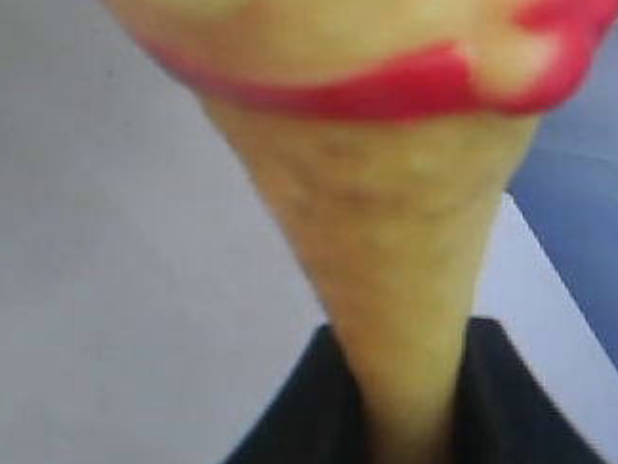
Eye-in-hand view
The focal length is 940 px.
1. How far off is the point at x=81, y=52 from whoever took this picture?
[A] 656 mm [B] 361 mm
[B] 361 mm
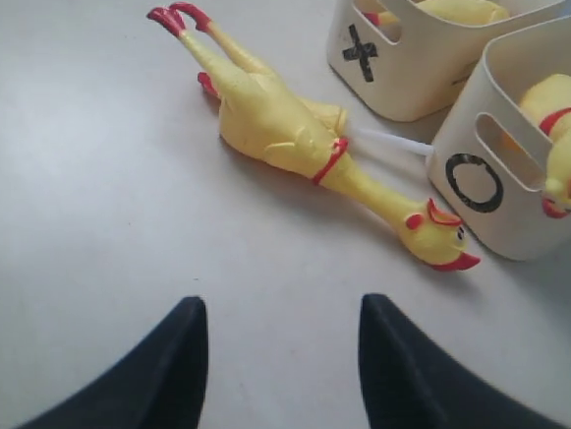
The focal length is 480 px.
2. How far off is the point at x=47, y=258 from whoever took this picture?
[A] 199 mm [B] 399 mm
[B] 399 mm
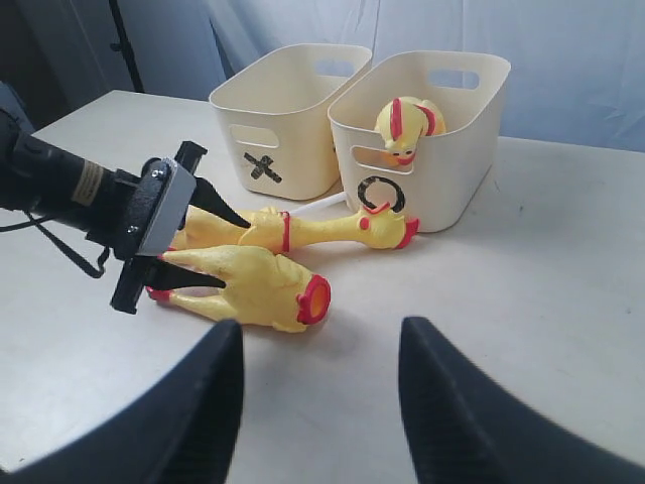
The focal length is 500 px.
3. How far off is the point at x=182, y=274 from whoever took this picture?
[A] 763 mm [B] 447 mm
[B] 447 mm
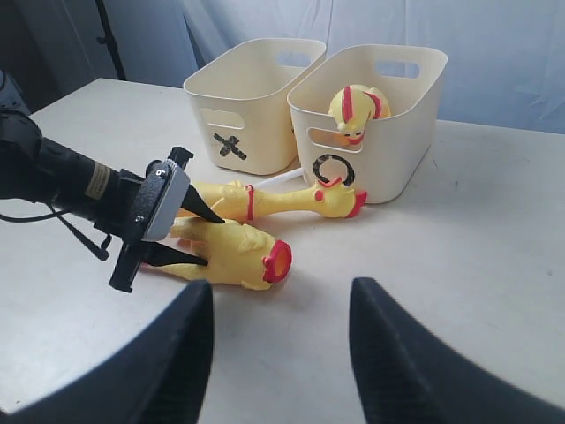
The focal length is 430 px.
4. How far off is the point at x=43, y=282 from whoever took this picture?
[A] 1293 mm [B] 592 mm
[B] 592 mm
